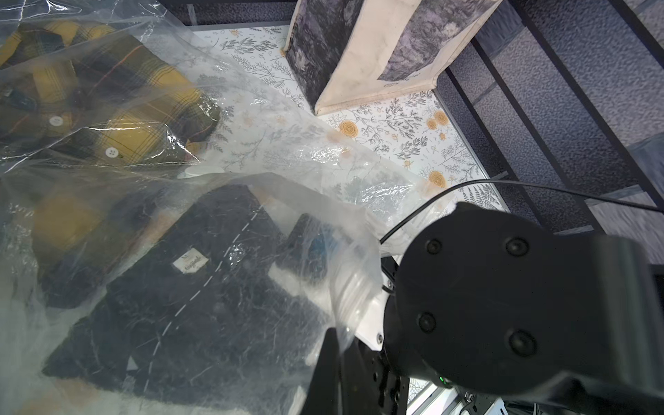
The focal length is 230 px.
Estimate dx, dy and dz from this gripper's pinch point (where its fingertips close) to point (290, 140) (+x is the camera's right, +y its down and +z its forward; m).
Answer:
(-0.078, -0.158, 0.315)

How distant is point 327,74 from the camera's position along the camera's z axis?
414mm

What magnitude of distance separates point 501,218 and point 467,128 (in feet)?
2.132

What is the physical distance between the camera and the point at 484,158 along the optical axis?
2.027 ft

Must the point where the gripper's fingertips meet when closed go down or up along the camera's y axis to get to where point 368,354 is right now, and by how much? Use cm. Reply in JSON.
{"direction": "down", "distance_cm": 4.2}

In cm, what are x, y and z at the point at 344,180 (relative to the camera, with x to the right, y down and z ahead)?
(1.7, -4.3, 41.2)

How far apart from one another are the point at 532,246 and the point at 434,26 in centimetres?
39.7

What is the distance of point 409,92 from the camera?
0.557 meters

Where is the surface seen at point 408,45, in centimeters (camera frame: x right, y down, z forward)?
(12.1, -24.8, 38.5)

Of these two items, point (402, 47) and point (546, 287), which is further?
point (402, 47)

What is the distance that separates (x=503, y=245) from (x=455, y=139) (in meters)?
0.562

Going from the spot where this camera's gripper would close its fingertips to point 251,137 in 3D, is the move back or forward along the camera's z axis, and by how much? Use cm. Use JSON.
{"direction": "forward", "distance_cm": 29.6}

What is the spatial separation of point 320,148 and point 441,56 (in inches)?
11.21

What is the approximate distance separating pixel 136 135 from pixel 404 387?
0.398m

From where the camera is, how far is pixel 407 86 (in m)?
0.509

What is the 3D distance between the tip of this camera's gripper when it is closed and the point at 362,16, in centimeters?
38.8

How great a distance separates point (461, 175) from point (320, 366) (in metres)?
0.557

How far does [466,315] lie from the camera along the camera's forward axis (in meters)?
0.079

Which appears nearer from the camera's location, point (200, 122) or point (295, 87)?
point (200, 122)

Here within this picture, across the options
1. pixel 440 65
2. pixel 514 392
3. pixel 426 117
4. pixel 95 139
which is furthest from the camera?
pixel 426 117

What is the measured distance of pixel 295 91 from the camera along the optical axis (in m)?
0.466

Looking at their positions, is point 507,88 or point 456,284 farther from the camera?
point 507,88

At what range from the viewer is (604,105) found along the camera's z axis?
41.3cm

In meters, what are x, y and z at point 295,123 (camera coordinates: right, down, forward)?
(-0.073, -0.141, 0.429)

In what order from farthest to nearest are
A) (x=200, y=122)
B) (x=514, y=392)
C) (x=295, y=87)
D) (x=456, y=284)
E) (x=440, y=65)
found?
1. (x=440, y=65)
2. (x=295, y=87)
3. (x=200, y=122)
4. (x=456, y=284)
5. (x=514, y=392)

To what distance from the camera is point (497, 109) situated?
22.03 inches

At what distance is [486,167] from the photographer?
2.044 feet
